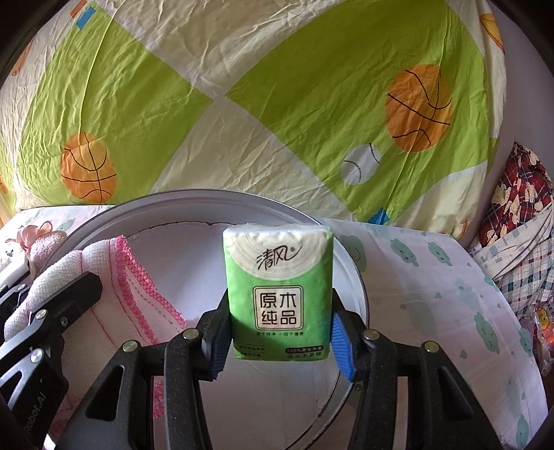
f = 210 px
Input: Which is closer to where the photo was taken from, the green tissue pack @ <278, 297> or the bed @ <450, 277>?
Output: The green tissue pack
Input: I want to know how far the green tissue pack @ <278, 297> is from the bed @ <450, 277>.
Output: Around 12.2 inches
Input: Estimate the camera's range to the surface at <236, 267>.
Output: Around 3.6 inches
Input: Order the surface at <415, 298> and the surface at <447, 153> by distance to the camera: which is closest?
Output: The surface at <415, 298>
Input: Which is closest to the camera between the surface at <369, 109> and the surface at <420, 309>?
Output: The surface at <420, 309>
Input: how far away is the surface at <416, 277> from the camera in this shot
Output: Around 9.7 inches
